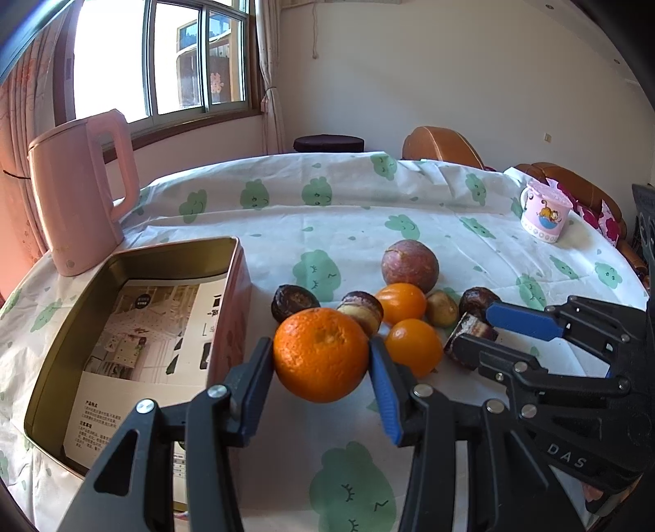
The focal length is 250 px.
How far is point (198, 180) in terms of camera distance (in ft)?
1.109

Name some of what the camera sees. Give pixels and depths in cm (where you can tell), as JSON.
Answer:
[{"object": "pink kettle", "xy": [79, 196]}, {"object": "pink cup", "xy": [543, 215]}, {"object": "big orange", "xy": [321, 354], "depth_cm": 9.9}, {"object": "desk", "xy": [347, 221], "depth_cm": 31.6}]

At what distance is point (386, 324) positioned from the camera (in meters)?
0.178

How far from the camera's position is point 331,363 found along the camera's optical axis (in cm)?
9.8

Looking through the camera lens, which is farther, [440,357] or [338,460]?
[440,357]

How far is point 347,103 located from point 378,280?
2426 millimetres

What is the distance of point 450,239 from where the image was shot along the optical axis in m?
0.284

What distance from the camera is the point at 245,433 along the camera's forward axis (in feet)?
0.214

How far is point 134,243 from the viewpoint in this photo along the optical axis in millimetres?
289

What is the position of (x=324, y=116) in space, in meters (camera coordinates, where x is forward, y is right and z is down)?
(2.071, 0.041, -1.594)

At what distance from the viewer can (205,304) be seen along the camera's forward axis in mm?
198

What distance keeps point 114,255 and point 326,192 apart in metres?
0.289

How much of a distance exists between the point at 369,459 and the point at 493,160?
9.458ft

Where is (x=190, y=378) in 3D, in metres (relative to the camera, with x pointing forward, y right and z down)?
(0.145, -0.089, 0.067)

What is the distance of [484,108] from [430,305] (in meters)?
2.710

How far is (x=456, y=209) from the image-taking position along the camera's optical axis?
0.359 metres

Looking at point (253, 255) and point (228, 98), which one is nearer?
point (253, 255)
